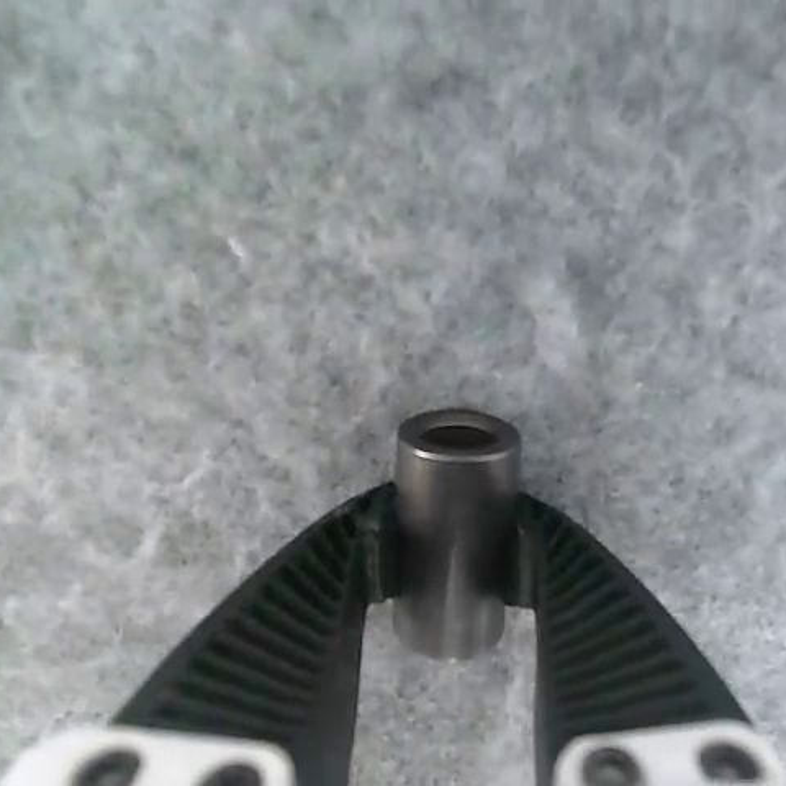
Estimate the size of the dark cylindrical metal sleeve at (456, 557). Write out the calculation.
Physical size ≈ 3.8 cm
Edge pixels: (455, 657), (458, 410)
Size in pixels = √((458 - 455)² + (657 - 410)²) = 247 px
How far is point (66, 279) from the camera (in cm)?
10.8
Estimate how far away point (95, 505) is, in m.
0.120
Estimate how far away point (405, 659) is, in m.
0.130
